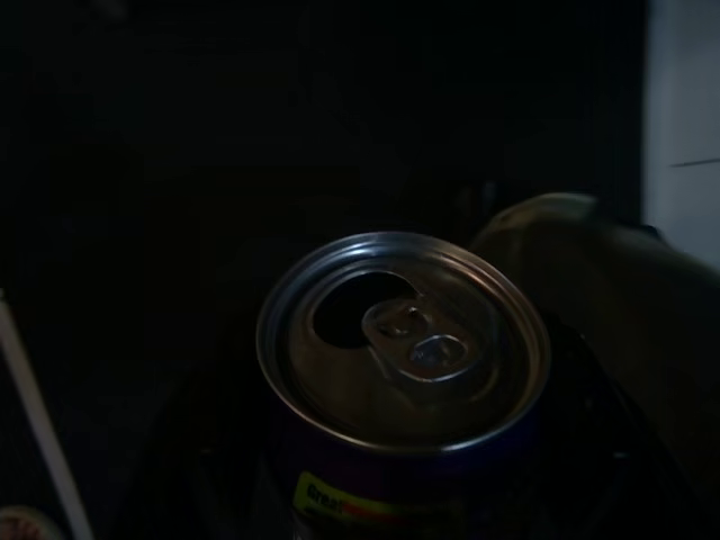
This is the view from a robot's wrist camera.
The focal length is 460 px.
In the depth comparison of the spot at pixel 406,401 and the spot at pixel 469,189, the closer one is the spot at pixel 406,401.
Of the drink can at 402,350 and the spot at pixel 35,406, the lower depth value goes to the drink can at 402,350.
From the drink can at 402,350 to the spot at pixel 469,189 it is 47.3cm.
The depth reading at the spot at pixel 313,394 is 7.0cm.
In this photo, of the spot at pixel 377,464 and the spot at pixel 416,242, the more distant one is the spot at pixel 416,242.
